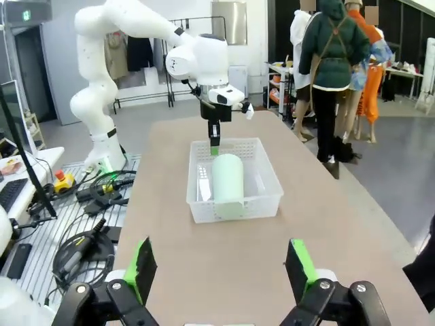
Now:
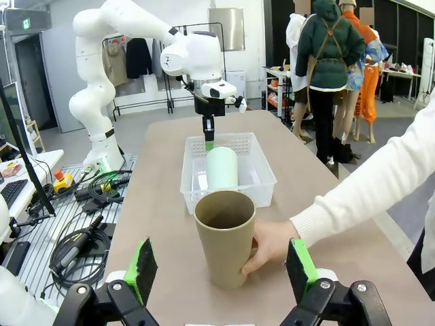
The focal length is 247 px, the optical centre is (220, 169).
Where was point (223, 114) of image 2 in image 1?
[229, 119]
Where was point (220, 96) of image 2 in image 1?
[227, 103]
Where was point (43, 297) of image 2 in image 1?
[47, 304]
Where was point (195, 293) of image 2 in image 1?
[202, 306]
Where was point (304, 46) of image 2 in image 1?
[309, 44]
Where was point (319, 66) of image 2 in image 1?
[322, 65]
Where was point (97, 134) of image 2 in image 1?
[99, 133]
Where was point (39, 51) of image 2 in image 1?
[39, 43]
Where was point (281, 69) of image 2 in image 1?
[284, 65]
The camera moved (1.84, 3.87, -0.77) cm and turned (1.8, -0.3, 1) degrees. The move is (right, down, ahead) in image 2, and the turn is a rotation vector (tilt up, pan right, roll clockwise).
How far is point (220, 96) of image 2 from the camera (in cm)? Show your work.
Match in image 1: (227, 103)
Lens distortion: small
Corrected for the turn = (227, 103) rotated by (-1.8, 0.3, -1) degrees = (227, 111)
Shift in y = 111 − 96 = 15 px
Pixels from centre = 111 − 169 = -58 px
Depth = (focal length × move down − pixels from centre × move ahead) / shift = (247 × 3.87 − (-58) × (-0.77)) / 15 = (955.89 − 44.66) / 15 = 911.23 / 15 = 60.7 cm
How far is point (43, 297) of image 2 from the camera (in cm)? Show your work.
Match in image 1: (47, 304)
Lens distortion: too large to triangulate
Depth ≈ 44.2 cm
